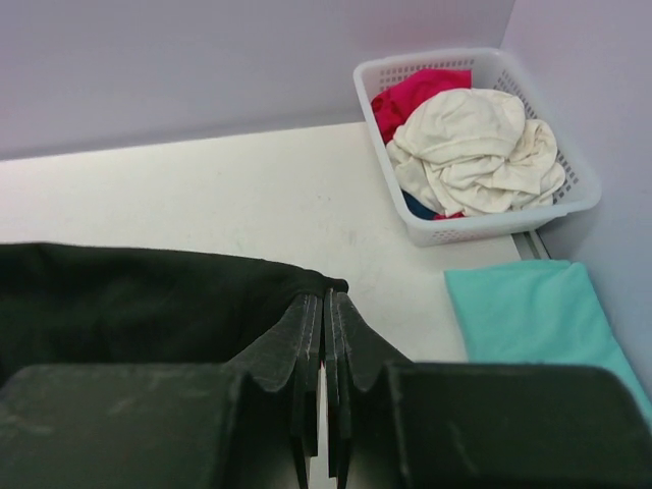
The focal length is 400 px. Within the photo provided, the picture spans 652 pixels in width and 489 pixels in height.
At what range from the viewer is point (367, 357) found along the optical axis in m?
0.081

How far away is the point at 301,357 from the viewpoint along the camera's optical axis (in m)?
0.082

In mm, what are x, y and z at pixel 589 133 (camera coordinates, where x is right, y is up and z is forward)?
(338, 139, 505)

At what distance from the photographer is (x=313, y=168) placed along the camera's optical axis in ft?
2.220

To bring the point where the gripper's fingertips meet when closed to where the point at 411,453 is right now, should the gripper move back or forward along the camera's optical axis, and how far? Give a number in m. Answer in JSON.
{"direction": "back", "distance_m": 0.119}

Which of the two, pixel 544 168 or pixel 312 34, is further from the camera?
pixel 312 34

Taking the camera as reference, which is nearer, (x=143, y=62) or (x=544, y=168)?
(x=544, y=168)

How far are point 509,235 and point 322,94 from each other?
1.286 ft

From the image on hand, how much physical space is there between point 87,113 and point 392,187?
538 millimetres

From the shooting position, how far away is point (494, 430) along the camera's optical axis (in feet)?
0.095

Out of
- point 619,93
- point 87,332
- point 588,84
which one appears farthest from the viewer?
point 588,84

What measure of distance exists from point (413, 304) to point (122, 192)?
0.506 m

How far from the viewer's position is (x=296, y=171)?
0.676 m

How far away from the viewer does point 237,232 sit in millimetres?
613

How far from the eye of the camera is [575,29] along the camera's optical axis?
0.504 m

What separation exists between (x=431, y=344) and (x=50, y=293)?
41.7 centimetres

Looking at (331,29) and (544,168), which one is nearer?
(544,168)

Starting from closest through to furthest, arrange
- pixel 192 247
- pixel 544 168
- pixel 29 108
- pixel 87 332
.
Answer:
pixel 87 332 < pixel 544 168 < pixel 192 247 < pixel 29 108

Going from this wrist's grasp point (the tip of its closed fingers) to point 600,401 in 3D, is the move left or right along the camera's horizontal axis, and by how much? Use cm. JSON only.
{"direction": "right", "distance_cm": 2.4}

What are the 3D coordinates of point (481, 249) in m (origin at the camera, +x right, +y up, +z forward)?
(0.226, -0.008, 0.575)

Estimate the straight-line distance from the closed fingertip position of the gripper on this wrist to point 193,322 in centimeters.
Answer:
8.2

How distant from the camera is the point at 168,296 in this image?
0.662 feet

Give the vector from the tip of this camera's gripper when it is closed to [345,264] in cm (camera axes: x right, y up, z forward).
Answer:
(3.4, -1.1, 42.4)

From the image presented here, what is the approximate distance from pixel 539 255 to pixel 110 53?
2.296ft

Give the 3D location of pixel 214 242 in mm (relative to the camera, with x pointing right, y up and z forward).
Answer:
(-165, 0, 606)

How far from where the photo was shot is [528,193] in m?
0.534

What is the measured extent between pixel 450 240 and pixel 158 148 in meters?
0.532
